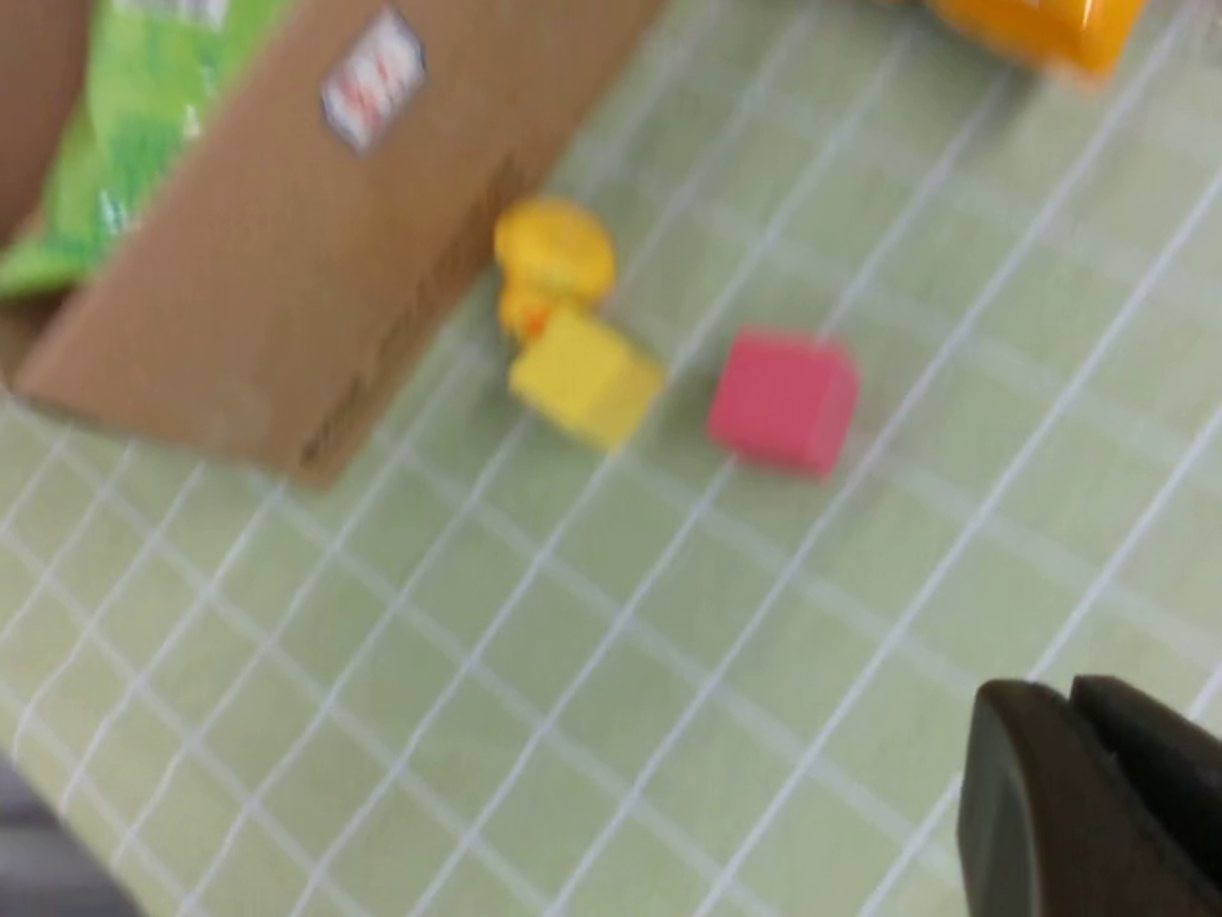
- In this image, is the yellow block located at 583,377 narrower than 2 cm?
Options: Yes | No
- No
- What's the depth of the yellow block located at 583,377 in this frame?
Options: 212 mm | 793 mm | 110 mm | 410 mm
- 410 mm
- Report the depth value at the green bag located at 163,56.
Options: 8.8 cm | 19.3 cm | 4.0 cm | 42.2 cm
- 42.2 cm
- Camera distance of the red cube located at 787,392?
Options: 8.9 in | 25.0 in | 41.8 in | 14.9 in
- 14.9 in
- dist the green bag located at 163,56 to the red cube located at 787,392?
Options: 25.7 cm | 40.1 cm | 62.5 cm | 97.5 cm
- 25.7 cm
